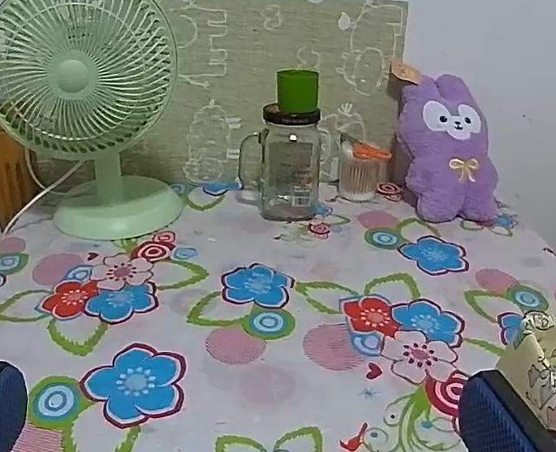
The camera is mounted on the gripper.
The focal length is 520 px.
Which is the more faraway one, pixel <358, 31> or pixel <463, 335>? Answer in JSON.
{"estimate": "pixel <358, 31>"}

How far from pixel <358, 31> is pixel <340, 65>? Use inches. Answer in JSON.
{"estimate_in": 2.3}

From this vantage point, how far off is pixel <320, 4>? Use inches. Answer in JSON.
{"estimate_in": 27.8}

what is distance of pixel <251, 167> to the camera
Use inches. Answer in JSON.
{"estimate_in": 31.4}

